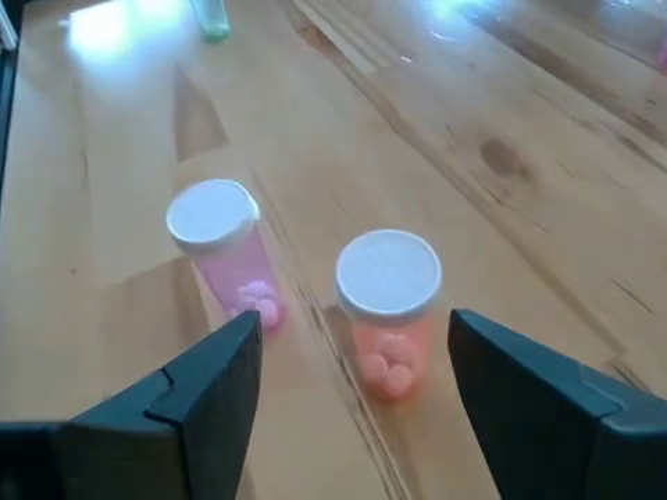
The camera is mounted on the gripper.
**Question:** If the photo is flipped horizontally, on which side of the light pink bottle @ [214, 209] would the white cap @ [386, 264] appear: left or right?
**Answer:** left

**Question:** If a sheet were pulled sideways across the picture so it covered the white cap @ [386, 264] before the light pink bottle @ [214, 209], which side would it come from, right or left?
**Answer:** right

